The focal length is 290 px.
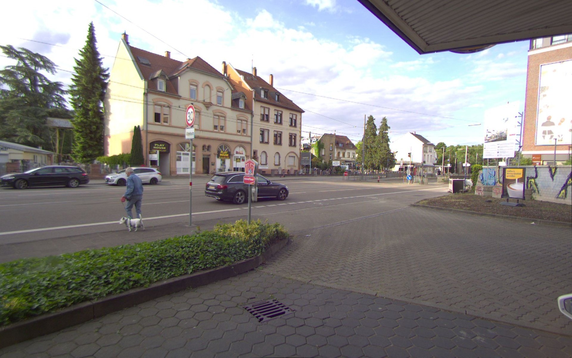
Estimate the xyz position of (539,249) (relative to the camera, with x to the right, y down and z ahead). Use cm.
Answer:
(493, 128, 577)

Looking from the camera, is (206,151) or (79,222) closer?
(79,222)

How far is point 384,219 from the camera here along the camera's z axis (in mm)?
9788

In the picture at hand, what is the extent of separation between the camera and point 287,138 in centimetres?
5126

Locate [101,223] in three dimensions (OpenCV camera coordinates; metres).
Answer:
(-5.51, 1.19, 8.66)

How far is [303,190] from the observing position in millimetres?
20524

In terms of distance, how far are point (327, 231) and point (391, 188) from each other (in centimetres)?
1918

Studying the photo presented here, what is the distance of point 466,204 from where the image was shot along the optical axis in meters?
12.0

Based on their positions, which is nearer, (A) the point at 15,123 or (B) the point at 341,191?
(B) the point at 341,191

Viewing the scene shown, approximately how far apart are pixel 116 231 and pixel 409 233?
7.46 metres

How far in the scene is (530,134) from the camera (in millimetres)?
32569

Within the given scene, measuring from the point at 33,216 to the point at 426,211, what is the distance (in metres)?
13.5

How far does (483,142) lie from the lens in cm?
1917

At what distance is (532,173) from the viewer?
16165 mm

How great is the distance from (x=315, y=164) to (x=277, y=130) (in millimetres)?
18151

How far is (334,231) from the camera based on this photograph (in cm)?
793

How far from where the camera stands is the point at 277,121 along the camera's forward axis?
48941mm

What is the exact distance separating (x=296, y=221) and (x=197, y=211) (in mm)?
4023

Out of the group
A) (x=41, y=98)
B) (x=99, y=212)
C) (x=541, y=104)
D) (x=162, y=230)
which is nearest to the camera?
(x=162, y=230)

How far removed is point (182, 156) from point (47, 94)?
5030 cm

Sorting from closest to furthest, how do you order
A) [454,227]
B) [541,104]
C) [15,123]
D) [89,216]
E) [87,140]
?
[454,227]
[89,216]
[541,104]
[87,140]
[15,123]

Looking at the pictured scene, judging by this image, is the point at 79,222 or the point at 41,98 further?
the point at 41,98

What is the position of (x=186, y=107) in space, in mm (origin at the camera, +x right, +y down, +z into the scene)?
(-2890, -2002, 8328)
